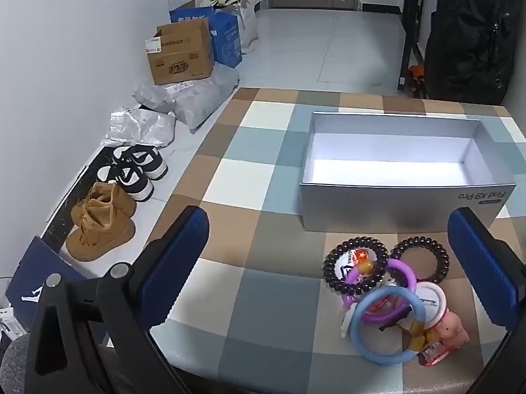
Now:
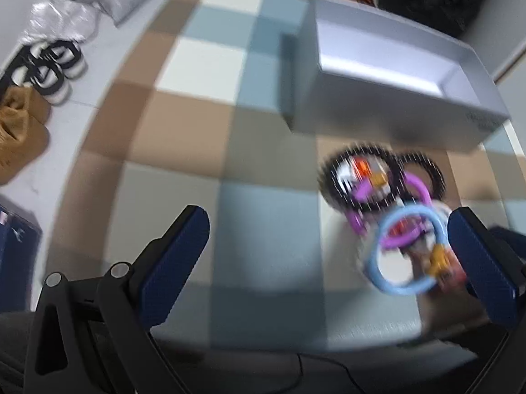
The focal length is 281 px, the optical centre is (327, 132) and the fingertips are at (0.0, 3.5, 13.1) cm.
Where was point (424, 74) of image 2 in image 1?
[439, 157]
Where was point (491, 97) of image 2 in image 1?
[502, 165]
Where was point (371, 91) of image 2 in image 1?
[354, 193]
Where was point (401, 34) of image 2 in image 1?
[406, 127]
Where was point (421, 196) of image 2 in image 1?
[406, 278]
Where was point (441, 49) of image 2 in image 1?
[452, 130]
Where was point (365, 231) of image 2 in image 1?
[350, 308]
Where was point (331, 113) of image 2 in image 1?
[332, 213]
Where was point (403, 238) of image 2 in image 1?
[387, 315]
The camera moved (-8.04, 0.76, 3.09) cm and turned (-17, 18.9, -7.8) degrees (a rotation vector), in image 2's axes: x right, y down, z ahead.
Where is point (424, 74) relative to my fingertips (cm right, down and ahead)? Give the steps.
Same point in image 1: (439, 157)
Lens distortion: small
Corrected for the turn = (439, 157) rotated by (17, -18.9, 7.8) degrees = (343, 82)
Disparity in x = 343 - 424 = -81 px
Pixels from centre = 343 - 327 = 16 px
Depth = (focal length * move right - pixels from centre * move ahead) / disparity = (281 * (-8.04) - 16 * 3.09) / (-81) = (-2259.24 - 49.44) / (-81) = -2308.68 / (-81) = 28.5 cm
Right of the camera: about 10.5 cm
Down from the camera: about -6.2 cm
Offset = (right, down, depth) - fingertips = (10.5, -6.2, 28.5) - (0.0, 3.5, 13.1) = (10.5, -9.7, 15.4) cm
Between the fingers? no
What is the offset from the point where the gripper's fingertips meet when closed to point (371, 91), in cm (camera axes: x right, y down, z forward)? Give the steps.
Same point in image 1: (354, 193)
Lens distortion: small
Corrected for the turn = (354, 193) rotated by (17, -18.9, 7.8) degrees = (257, 105)
Disparity in x = 257 - 371 = -114 px
Pixels from centre = 257 - 327 = -70 px
Depth = (focal length * move right - pixels from centre * move ahead) / disparity = (281 * (-8.04) - (-70) * 3.09) / (-114) = (-2259.24 - (-216.3)) / (-114) = -2042.94 / (-114) = 17.9 cm
Right of the camera = (x - centre x) * depth / focal length = (371 - 327) * 17.9 / 281 = 2.8 cm
Down from the camera = (y - centre y) * depth / focal length = (91 - 132) * 17.9 / 281 = -2.6 cm
Offset = (right, down, depth) - fingertips = (2.8, -2.6, 17.9) - (0.0, 3.5, 13.1) = (2.8, -6.1, 4.8) cm
Between the fingers? no
